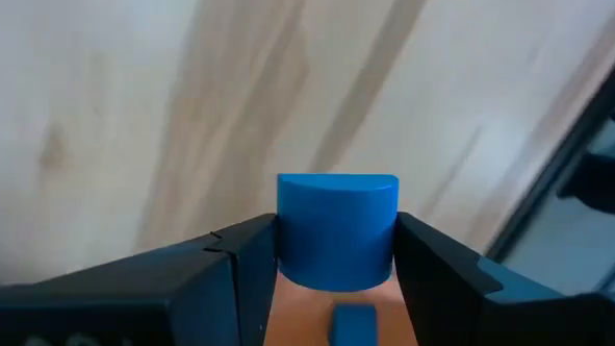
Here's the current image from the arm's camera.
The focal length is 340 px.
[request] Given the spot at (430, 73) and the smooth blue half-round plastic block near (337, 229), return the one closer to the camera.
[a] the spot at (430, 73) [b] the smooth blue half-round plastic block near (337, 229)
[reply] b
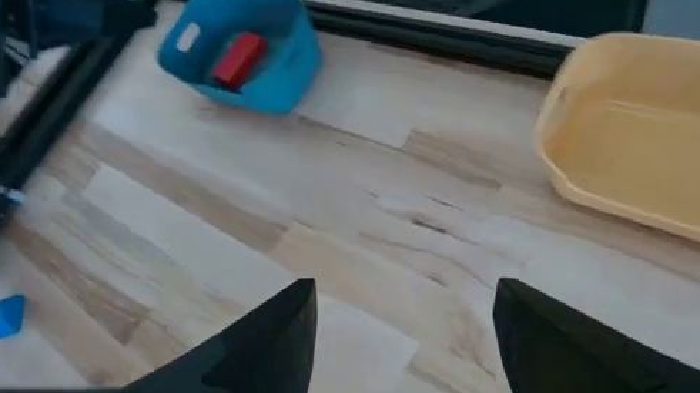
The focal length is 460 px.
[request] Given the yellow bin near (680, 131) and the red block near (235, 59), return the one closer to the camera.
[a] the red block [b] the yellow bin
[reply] b
